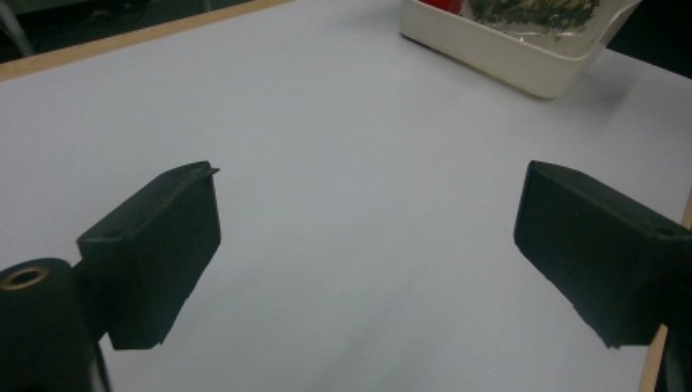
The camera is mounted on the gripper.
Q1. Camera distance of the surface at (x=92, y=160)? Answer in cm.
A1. 26.0 cm.

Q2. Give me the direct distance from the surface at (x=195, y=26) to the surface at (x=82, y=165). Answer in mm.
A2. 250 mm.

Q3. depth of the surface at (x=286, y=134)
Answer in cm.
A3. 30.2 cm.

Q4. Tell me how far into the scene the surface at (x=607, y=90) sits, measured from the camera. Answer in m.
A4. 0.418 m.

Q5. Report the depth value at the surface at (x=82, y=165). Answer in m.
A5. 0.256 m.

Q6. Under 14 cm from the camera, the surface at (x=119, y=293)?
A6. Yep.

